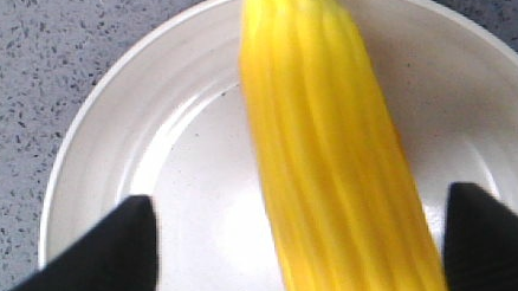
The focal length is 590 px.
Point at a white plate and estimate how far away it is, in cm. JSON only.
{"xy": [160, 131], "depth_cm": 22.2}
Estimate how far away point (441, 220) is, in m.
0.215
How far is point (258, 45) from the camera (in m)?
0.163
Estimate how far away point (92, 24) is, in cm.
23.7
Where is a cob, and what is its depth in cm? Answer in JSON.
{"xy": [356, 250], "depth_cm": 13.8}
